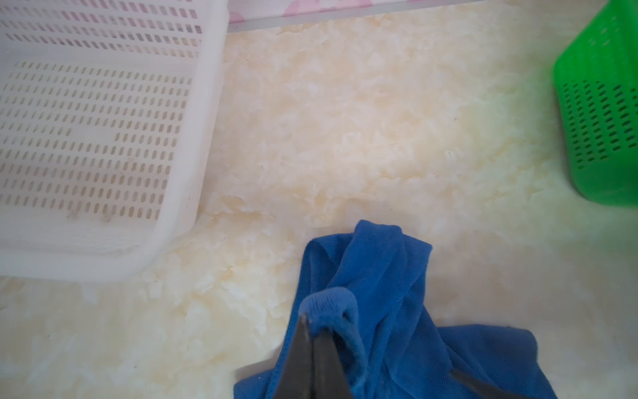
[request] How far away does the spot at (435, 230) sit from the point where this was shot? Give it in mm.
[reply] 250 millimetres
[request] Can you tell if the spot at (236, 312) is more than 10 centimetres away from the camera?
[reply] Yes
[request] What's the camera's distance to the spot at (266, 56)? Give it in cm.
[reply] 29.7 centimetres
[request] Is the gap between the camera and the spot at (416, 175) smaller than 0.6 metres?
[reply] Yes
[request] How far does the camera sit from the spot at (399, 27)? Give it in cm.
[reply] 31.3 centimetres
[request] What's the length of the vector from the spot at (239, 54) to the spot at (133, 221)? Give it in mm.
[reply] 231 millimetres
